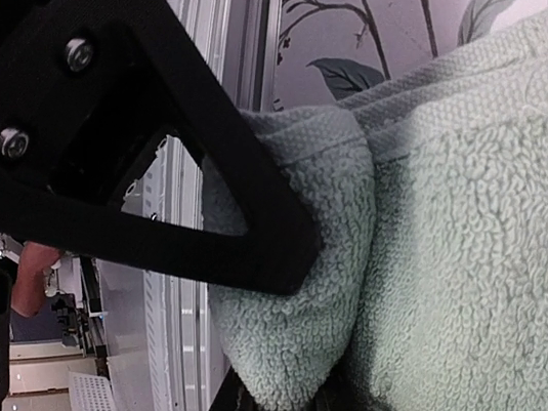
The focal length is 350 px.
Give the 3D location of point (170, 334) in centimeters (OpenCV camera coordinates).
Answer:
(-7.6, 9.6, 24.0)

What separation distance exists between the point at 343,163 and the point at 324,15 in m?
0.06

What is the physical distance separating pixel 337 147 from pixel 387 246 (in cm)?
2.7

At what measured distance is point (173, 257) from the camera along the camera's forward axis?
0.204 feet

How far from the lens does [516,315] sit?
0.06 meters

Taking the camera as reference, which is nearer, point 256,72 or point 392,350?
point 392,350

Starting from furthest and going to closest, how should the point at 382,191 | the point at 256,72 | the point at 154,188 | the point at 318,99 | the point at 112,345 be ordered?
1. the point at 112,345
2. the point at 154,188
3. the point at 256,72
4. the point at 318,99
5. the point at 382,191

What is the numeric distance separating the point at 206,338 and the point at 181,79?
16.4 cm

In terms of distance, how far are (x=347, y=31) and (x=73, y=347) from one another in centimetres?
456.6

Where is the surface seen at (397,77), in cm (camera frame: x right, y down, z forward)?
(3.0, -3.1, 7.8)

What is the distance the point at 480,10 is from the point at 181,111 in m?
0.07

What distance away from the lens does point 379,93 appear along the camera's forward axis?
3.23 inches

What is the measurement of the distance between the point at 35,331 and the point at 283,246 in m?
4.43

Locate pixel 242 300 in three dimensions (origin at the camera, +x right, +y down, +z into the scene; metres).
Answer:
(-0.007, 0.020, 0.073)

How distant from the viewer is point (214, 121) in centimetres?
6.3

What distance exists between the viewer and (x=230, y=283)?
0.07m

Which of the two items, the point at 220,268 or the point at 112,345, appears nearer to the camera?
the point at 220,268

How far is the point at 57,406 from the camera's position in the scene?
3530 millimetres

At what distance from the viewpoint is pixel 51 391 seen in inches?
138.41

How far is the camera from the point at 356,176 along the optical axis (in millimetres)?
71

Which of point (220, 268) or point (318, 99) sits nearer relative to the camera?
point (220, 268)

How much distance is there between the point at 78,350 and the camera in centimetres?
353.3

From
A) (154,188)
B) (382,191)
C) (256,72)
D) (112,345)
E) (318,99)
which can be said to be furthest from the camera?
(112,345)
